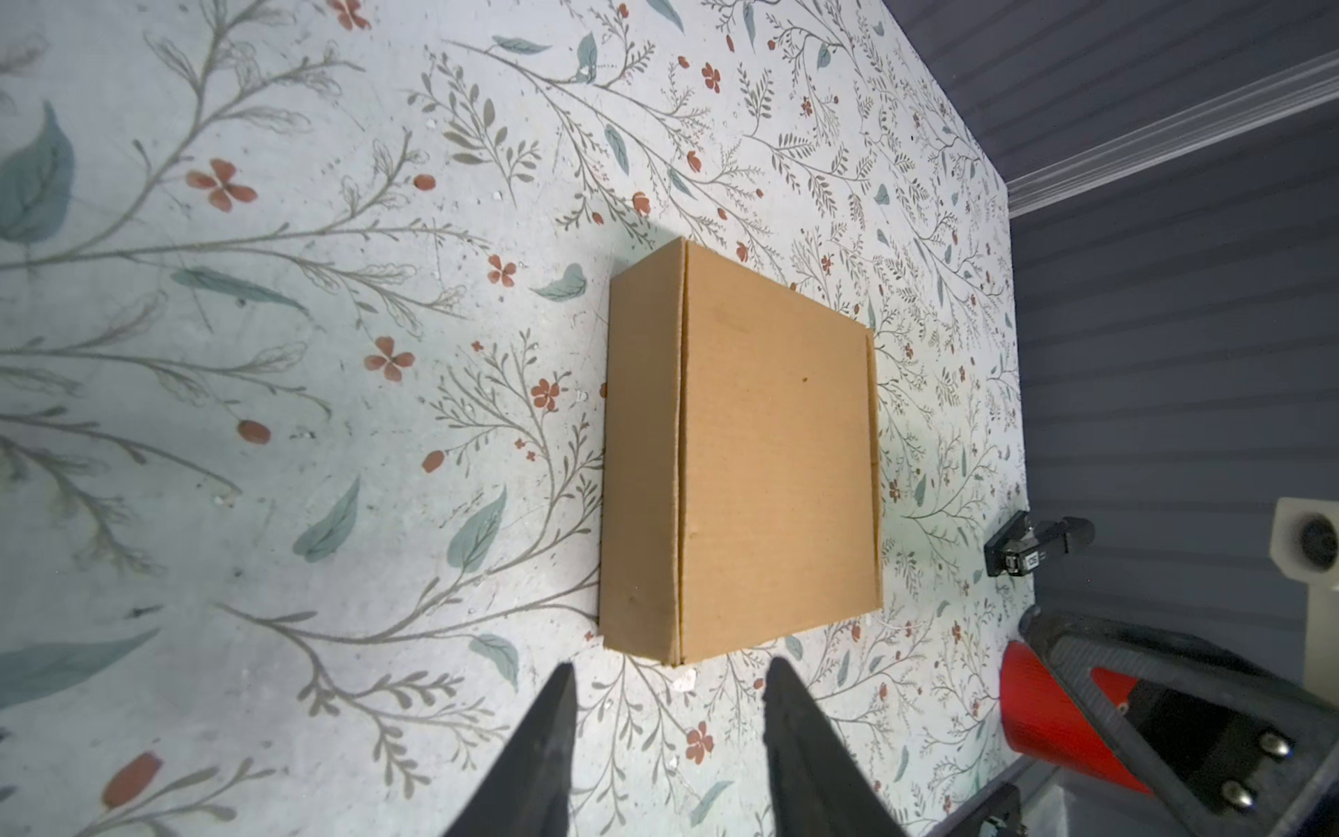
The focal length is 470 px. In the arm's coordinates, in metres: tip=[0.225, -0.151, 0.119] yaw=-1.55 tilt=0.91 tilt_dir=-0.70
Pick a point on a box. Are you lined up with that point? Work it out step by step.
Box: pixel (741, 420)
Spot straight below the gripper: (485, 603)
Offset right in the image ≈ 0.081 m
Offset up in the image ≈ 0.065 m
Image right, in the arm's axes = (cos(yaw), sin(yaw)) = (cos(-1.55), sin(-1.55)) = (0.021, -1.000)
Image up, in the arm's axes = (-sin(yaw), cos(yaw)) = (1.000, 0.021)
Move = offset right × image right + offset up × image up = 0.081 × (0.021, -1.000) + 0.065 × (1.000, 0.021) = (0.067, -0.080) m
New position = tip + move = (0.225, -0.151) + (0.067, -0.080) = (0.292, -0.231) m
Distance to move = √(0.067² + (-0.080)²) = 0.104 m
Lined up (within 0.02 m)? 0.104 ≥ 0.02, so no
